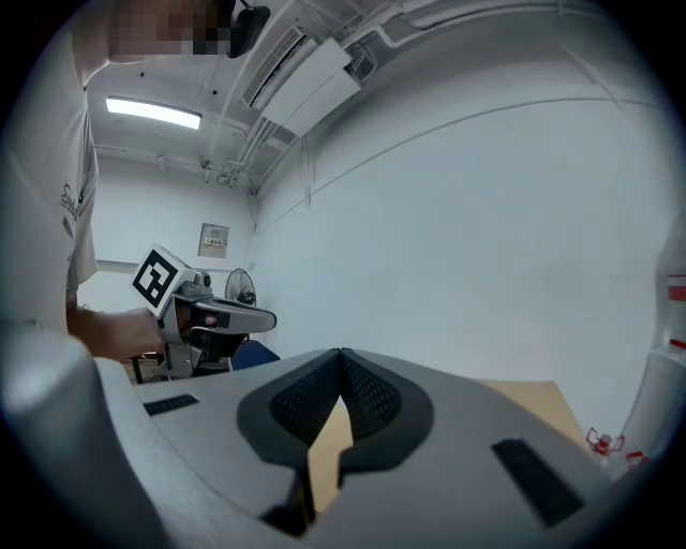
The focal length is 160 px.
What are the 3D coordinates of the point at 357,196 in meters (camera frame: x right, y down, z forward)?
(0.105, -0.535, 1.122)

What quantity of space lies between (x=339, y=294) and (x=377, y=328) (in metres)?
0.379

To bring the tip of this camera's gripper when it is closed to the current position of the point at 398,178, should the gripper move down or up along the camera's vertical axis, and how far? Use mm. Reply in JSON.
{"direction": "up", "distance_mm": 622}

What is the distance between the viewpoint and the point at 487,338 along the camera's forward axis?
1.740 ft

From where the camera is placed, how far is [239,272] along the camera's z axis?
189.5 cm

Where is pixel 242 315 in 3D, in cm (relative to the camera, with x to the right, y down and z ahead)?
(-12.6, 5.8, 18.1)

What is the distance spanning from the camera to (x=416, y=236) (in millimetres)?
809

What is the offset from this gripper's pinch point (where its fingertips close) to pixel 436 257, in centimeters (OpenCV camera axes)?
(46.6, -11.2, 62.2)

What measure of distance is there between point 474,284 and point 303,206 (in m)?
1.596

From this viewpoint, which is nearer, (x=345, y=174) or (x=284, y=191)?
(x=345, y=174)

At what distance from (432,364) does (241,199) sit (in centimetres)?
348.5

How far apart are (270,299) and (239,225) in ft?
5.231

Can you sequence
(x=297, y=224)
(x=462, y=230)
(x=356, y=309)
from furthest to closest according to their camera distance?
(x=297, y=224) → (x=356, y=309) → (x=462, y=230)

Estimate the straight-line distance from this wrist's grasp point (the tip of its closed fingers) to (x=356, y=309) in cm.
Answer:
96.6

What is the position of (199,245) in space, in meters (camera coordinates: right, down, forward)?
(-2.285, -0.396, 2.071)

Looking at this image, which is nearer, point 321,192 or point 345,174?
point 345,174

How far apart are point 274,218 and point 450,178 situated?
209.6 centimetres

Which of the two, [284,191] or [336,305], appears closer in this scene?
[336,305]

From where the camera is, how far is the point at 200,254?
6.827 feet

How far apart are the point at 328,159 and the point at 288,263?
1159 millimetres

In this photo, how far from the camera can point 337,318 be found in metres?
1.156

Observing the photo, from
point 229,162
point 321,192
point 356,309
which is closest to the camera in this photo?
point 356,309

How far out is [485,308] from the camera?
55.6 cm

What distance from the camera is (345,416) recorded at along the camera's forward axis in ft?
1.426

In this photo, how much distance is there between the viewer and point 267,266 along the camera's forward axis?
7.032ft

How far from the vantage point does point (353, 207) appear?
3.737ft

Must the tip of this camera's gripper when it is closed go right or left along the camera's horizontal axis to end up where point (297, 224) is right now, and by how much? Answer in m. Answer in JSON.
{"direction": "left", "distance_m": 0.483}
